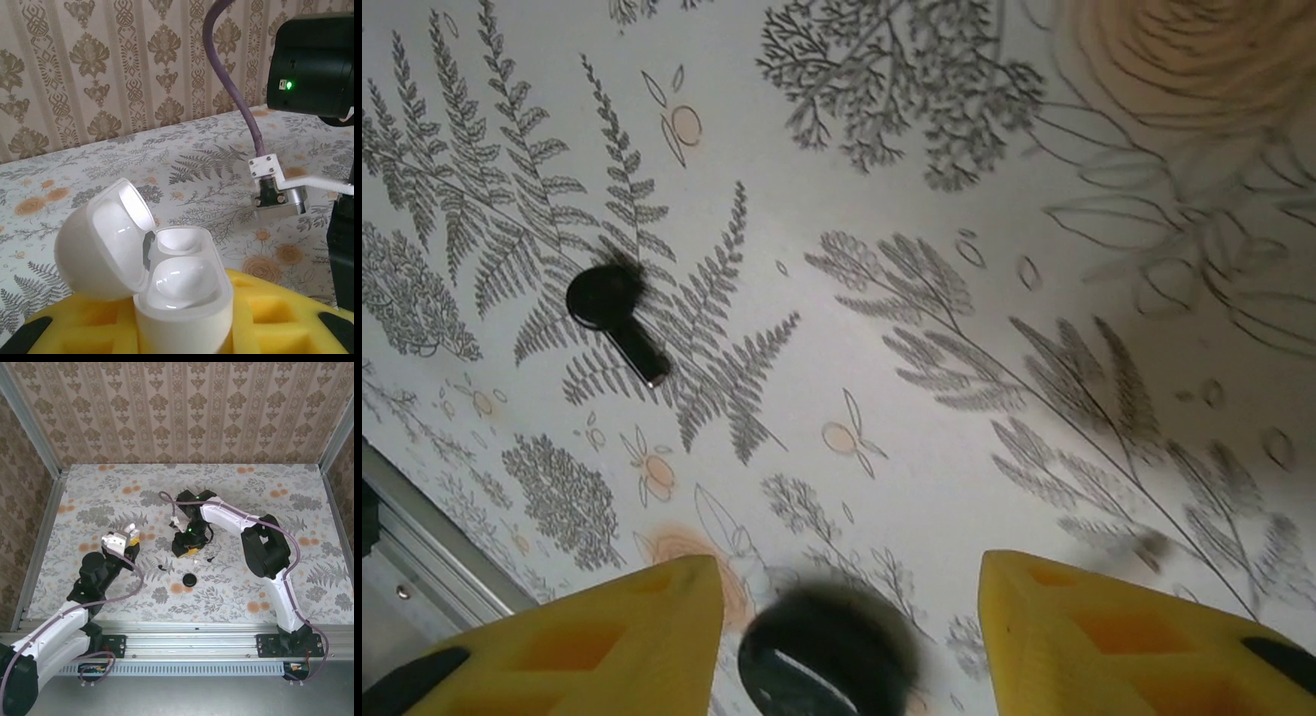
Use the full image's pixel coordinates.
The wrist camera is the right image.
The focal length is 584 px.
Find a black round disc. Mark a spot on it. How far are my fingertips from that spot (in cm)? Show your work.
Where the fingertips would meet: at (851, 579), depth: about 9.3 cm
Black round disc: at (826, 657), depth: about 14.6 cm
Ahead = object depth - fingertip depth = 14.6 - 9.3 = 5.3 cm
Right of the fingertips: about -0.5 cm
Down from the fingertips: about 4.0 cm
Distance = sqrt(ahead^2 + right^2 + down^2) = sqrt(5.3^2 + (-0.5)^2 + 4.0^2) = 6.7 cm
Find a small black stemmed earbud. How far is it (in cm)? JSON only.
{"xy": [619, 316], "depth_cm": 14.0}
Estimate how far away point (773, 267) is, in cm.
12.1
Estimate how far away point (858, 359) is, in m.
0.121
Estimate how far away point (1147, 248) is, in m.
0.088
